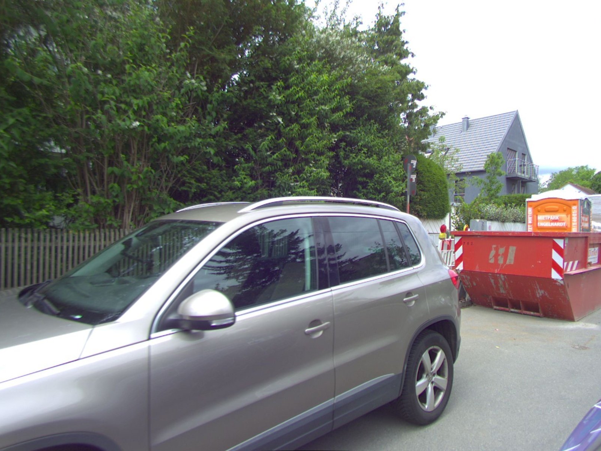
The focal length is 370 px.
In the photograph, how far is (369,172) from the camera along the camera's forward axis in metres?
8.17

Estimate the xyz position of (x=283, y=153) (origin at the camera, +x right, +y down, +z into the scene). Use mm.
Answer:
(-305, -1269, 6861)

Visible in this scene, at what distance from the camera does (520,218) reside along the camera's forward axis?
13.5 metres

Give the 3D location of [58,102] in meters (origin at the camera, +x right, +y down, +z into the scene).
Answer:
(-2.80, -1.37, 4.36)

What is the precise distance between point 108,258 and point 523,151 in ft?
121

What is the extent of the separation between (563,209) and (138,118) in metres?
8.96

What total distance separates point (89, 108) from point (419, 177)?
23.9 ft

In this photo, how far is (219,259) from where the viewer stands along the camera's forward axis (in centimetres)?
338

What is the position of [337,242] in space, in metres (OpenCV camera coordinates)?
(0.25, 0.11, 2.52)

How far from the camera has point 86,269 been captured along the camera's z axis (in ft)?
9.07

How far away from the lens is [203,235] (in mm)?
1962

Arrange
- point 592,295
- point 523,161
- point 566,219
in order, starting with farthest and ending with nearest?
point 523,161 → point 566,219 → point 592,295

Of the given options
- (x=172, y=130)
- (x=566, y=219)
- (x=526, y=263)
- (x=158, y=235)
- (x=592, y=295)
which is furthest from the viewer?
(x=566, y=219)

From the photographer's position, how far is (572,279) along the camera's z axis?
18.8 ft

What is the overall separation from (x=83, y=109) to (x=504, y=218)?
1268 cm

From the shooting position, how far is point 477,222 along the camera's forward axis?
11.5m

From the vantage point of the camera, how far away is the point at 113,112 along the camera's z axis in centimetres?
458

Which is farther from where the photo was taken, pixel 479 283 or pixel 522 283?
pixel 479 283

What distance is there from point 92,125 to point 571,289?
710 cm

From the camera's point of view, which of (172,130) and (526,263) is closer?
(172,130)

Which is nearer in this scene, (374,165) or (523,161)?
(374,165)

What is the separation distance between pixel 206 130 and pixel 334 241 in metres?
3.84

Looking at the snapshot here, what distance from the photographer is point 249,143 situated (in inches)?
240
